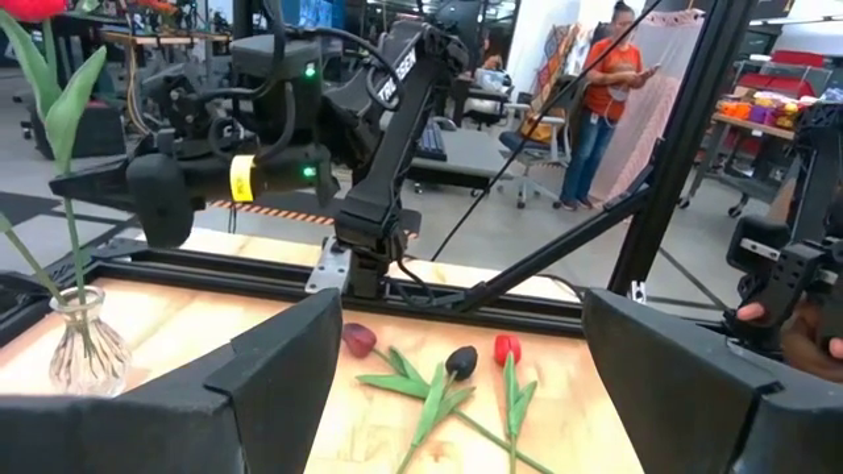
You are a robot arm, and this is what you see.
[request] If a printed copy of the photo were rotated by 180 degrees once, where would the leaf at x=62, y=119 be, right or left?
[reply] right
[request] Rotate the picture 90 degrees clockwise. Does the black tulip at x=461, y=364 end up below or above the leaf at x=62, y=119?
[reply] below
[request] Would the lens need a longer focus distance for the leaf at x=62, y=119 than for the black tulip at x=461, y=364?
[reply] no
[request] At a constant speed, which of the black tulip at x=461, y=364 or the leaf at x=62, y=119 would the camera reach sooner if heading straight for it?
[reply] the leaf
